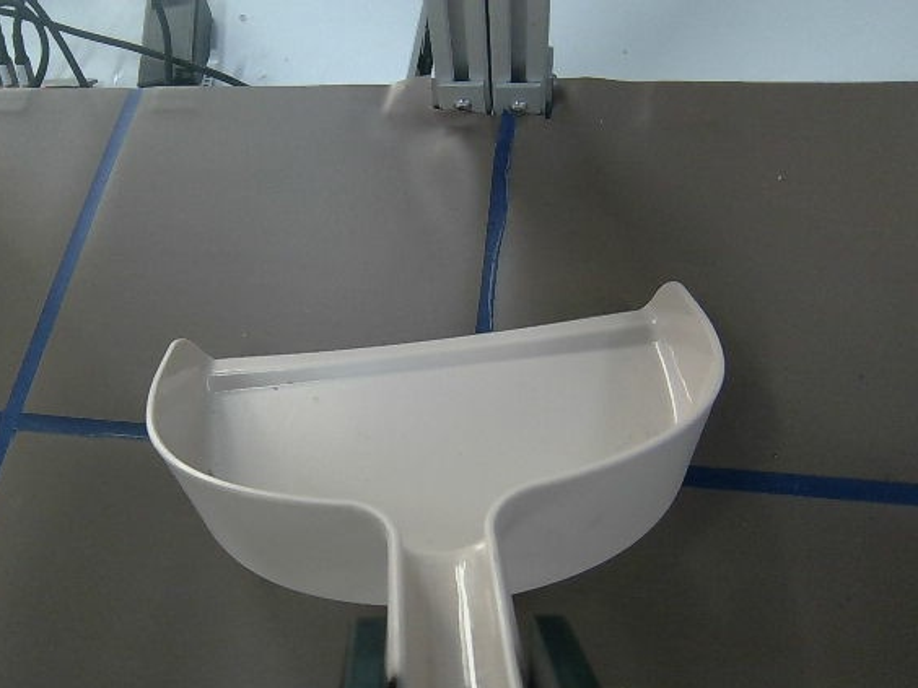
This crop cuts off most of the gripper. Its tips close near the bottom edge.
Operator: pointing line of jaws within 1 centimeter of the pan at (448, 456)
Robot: No
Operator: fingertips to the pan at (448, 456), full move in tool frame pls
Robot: Right: 0.5 cm, then up: 2.2 cm, then forward: 11.1 cm
